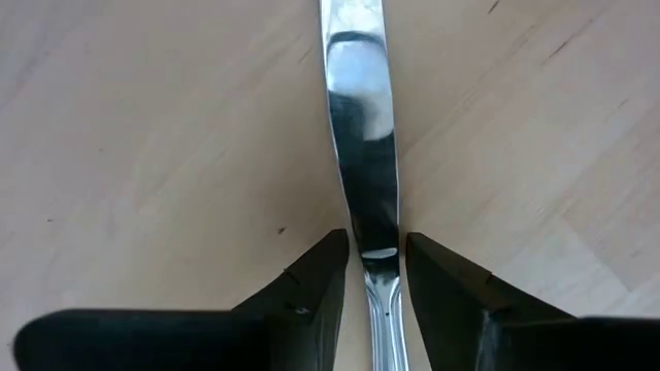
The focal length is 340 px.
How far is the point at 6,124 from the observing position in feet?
0.297

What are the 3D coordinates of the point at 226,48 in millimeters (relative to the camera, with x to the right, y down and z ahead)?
(-29, -38, 89)

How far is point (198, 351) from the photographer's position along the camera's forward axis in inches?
1.41

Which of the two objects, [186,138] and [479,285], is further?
[186,138]

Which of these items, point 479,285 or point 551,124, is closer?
point 479,285

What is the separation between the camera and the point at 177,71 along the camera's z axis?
0.090 m

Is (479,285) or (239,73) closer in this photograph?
(479,285)

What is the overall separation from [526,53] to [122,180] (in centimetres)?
12.1

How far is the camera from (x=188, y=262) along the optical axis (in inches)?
3.96

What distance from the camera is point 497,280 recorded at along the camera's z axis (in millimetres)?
70

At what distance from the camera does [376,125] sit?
0.090 meters

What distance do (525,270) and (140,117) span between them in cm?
12.5

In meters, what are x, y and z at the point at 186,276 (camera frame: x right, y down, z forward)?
(-0.045, 0.027, 0.101)

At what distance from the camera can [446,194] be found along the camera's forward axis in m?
0.100

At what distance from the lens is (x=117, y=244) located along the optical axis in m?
0.099

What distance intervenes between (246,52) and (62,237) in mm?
77

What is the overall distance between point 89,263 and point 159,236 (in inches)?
0.91

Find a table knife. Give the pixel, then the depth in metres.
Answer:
[363, 134], 0.090 metres
